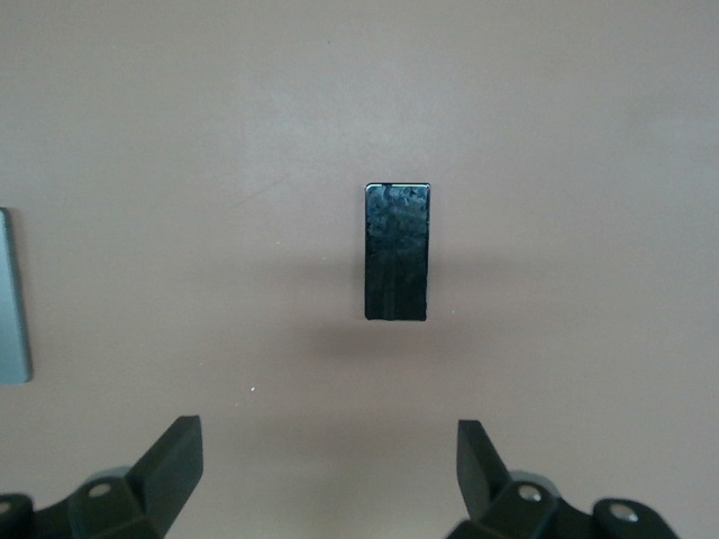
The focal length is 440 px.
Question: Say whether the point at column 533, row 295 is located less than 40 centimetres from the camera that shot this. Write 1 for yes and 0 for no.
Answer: 0

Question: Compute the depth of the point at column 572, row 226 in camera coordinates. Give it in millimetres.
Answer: ~495 millimetres

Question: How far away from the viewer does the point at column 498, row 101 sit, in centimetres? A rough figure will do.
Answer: ~47 centimetres

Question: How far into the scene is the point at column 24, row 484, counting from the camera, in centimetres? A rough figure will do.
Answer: ~55 centimetres

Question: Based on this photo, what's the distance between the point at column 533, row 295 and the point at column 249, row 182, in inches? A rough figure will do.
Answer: ~14 inches

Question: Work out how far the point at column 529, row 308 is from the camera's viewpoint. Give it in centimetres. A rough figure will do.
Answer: ~51 centimetres

